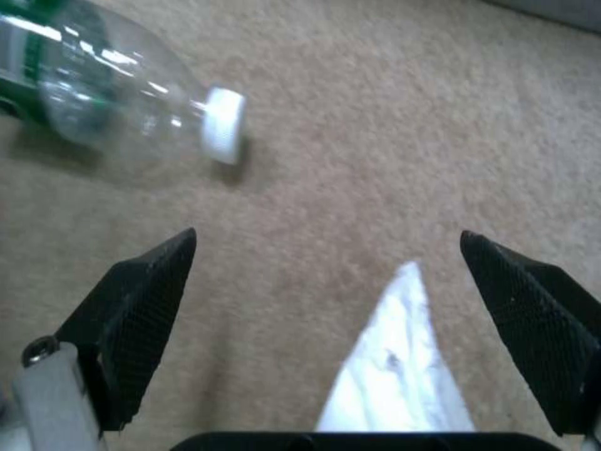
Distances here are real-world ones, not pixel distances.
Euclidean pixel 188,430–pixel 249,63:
17.8cm
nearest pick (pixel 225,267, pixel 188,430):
Pixel 188,430
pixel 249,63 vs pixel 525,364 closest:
Pixel 525,364
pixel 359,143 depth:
20.5cm
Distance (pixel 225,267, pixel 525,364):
13.7cm
